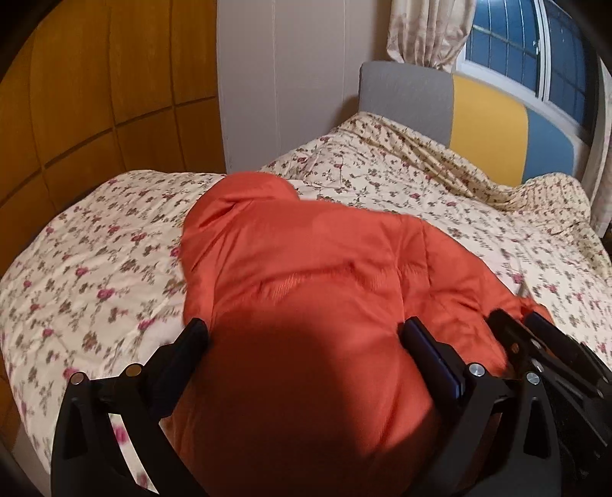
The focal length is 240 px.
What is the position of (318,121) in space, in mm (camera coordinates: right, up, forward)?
(65, 751, 1164)

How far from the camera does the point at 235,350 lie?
0.308ft

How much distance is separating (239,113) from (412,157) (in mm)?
1111

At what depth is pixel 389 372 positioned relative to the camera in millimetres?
83

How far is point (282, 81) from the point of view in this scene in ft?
3.506

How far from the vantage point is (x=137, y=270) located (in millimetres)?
235

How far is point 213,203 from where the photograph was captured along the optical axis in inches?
5.89

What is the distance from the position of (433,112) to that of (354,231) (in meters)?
0.880

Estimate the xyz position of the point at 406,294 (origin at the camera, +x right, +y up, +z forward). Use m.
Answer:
(0.058, -0.022, 0.128)

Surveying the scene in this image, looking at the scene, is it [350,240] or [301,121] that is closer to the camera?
[350,240]

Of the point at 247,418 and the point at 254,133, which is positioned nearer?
the point at 247,418

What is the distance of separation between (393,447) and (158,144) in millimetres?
1347

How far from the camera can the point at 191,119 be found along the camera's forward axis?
3.559 ft

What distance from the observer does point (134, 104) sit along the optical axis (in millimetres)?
697

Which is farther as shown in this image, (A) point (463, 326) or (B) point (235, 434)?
(A) point (463, 326)

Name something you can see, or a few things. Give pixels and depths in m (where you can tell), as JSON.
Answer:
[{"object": "window", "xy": [509, 46]}, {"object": "quilt", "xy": [96, 268]}, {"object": "jacket", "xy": [306, 268], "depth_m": 0.120}, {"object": "wardrobe", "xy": [96, 96]}]

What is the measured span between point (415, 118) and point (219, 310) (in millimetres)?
929

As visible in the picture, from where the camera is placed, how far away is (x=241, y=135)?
4.526ft
